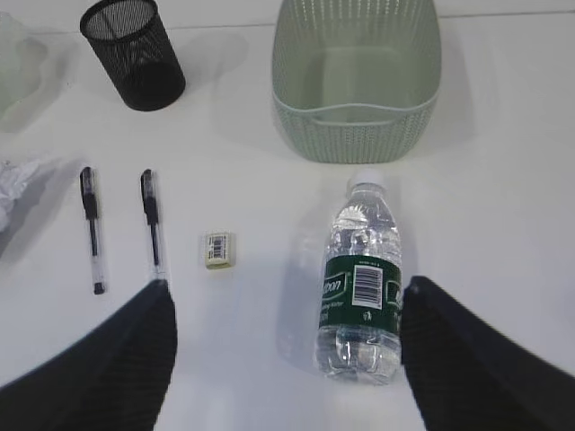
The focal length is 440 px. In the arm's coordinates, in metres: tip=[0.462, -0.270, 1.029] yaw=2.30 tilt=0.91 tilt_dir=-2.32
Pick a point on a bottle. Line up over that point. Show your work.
Bottle: pixel (361, 287)
Where the gripper would land: (320, 380)
Error right in the image ≈ 0.034 m
Error up in the image ≈ 0.056 m
Image right, in the arm's axes = (cos(yaw), sin(yaw)) = (cos(2.30), sin(2.30)) = (-0.666, 0.746)
Image up, in the arm's axes = (-sin(yaw), cos(yaw)) = (-0.746, -0.666)
Move = error right × image right + error up × image up = 0.034 × (-0.666, 0.746) + 0.056 × (-0.746, -0.666) = (-0.064, -0.012) m
New position = tip + move = (0.462, -0.270) + (-0.064, -0.012) = (0.398, -0.282) m
Length of the move = √((-0.064)² + (-0.012)²) = 0.065 m
Already lined up (within 0.02 m)? 0.065 ≥ 0.02, so no
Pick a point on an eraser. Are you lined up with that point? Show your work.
Eraser: pixel (217, 249)
Where the gripper would land: (320, 380)
Error right in the image ≈ -0.087 m
Error up in the image ≈ 0.113 m
Image right, in the arm's axes = (cos(yaw), sin(yaw)) = (cos(2.30), sin(2.30)) = (-0.666, 0.746)
Image up, in the arm's axes = (-sin(yaw), cos(yaw)) = (-0.746, -0.666)
Move = error right × image right + error up × image up = -0.087 × (-0.666, 0.746) + 0.113 × (-0.746, -0.666) = (-0.026, -0.140) m
New position = tip + move = (0.462, -0.270) + (-0.026, -0.140) = (0.436, -0.410) m
Length of the move = √((-0.026)² + (-0.140)²) = 0.142 m
Lined up (within 0.02 m)? 0.142 ≥ 0.02, so no
